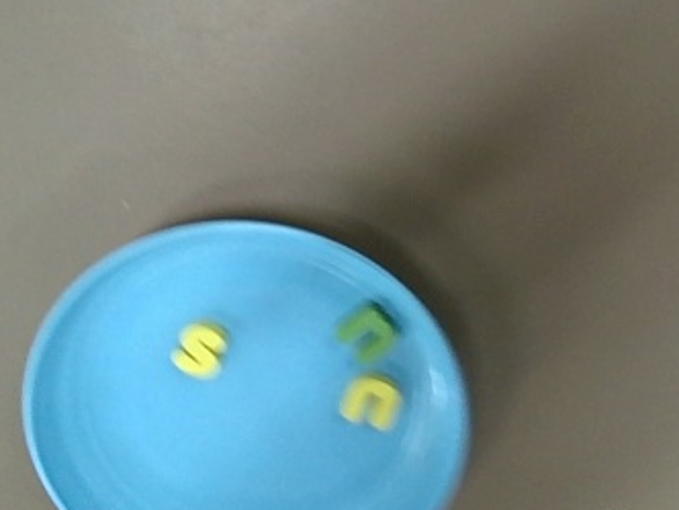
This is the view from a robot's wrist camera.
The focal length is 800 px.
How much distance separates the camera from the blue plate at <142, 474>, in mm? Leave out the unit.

392

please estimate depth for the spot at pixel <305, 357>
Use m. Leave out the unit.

0.370

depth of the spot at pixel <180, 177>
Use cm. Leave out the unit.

35.1

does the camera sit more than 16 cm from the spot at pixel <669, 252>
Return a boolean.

True

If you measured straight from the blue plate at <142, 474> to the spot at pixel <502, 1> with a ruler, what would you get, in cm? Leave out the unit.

27.4

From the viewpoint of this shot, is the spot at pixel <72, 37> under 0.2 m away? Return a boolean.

False

